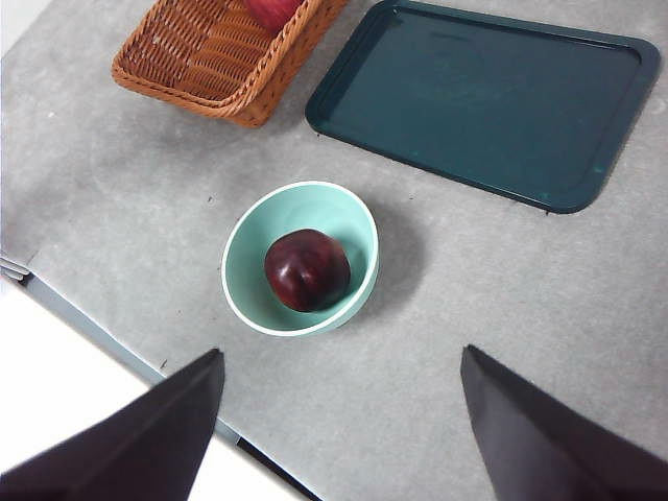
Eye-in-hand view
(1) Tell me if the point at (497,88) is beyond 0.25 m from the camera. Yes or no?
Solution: Yes.
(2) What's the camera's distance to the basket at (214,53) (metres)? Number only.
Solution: 0.532
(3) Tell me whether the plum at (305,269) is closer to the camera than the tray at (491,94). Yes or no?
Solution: Yes.
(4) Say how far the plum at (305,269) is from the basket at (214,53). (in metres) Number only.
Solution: 0.334
